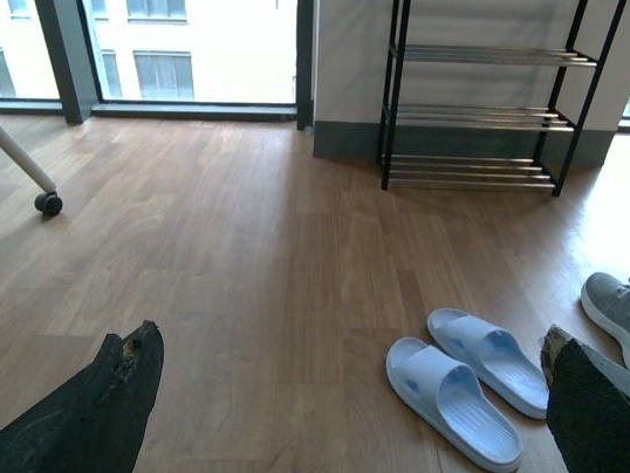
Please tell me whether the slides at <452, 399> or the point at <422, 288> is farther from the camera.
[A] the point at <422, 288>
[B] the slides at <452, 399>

[A]

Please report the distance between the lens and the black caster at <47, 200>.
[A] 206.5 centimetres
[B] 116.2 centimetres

[B]

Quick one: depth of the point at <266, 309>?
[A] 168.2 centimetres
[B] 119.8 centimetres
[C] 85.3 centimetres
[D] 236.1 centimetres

[C]

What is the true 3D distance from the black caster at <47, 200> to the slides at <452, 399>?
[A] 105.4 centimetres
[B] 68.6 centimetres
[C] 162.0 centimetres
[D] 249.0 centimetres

[A]

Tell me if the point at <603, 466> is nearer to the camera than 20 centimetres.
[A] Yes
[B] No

[A]

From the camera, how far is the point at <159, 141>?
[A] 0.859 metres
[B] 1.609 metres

[B]

